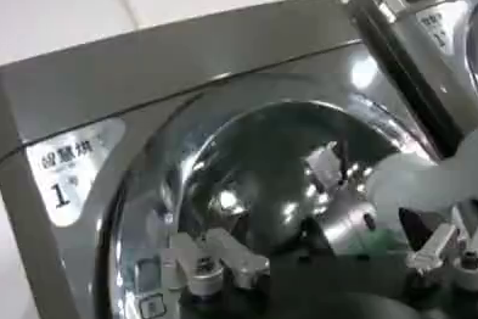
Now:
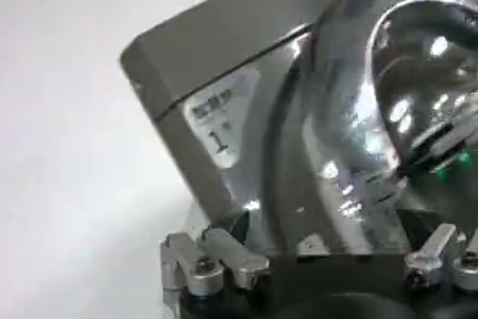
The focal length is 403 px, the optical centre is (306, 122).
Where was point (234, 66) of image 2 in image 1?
[102, 116]
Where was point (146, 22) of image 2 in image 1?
[54, 40]
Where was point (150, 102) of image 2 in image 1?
out of view
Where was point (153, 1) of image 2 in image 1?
[67, 20]
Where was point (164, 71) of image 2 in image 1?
[19, 110]
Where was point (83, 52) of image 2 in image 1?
out of view
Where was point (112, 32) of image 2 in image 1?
[11, 43]
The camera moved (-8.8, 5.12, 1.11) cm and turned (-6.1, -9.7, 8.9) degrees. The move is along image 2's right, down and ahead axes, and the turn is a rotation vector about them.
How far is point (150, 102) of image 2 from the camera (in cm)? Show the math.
Match in image 1: out of view, so can't triangulate
Estimated depth ≈ 57.6 cm
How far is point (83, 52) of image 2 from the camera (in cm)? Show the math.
Match in image 1: out of view, so can't triangulate
Estimated depth ≈ 135.9 cm
